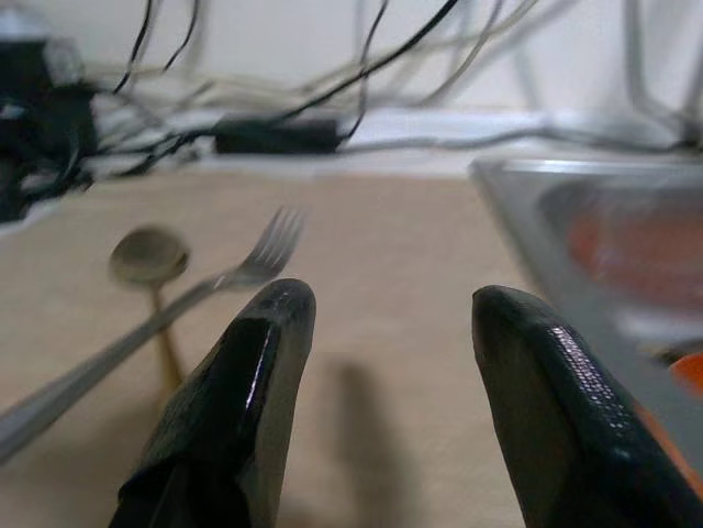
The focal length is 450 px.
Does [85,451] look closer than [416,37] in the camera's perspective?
Yes

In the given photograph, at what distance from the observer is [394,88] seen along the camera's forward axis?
1.608 feet

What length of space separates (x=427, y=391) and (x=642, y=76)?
47.9 centimetres

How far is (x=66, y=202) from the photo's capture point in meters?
0.347

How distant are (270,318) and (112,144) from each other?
49.6 cm

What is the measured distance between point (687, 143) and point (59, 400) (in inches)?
23.11

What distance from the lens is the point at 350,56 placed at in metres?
0.467

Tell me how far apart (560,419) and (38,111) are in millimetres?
515

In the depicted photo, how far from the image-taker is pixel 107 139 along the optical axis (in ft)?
1.629

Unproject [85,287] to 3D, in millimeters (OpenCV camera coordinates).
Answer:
(-147, 14, 239)

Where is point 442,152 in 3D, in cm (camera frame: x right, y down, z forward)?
(9.4, -11.7, 47.2)

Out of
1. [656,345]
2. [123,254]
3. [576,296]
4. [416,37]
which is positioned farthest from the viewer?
[656,345]

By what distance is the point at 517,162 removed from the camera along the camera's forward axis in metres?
0.429

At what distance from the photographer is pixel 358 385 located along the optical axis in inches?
6.75

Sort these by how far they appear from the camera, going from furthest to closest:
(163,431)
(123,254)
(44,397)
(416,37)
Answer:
(416,37) → (123,254) → (44,397) → (163,431)

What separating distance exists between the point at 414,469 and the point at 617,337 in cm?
11.8

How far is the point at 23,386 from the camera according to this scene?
0.174 meters

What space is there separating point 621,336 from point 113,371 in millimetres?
219

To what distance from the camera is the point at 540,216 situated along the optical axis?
332 millimetres

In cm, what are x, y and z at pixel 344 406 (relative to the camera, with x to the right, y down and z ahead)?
(-0.4, 5.3, 16.2)

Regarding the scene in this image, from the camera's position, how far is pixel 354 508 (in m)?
0.128

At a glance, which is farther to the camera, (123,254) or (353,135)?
(353,135)

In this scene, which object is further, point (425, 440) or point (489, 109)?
point (489, 109)
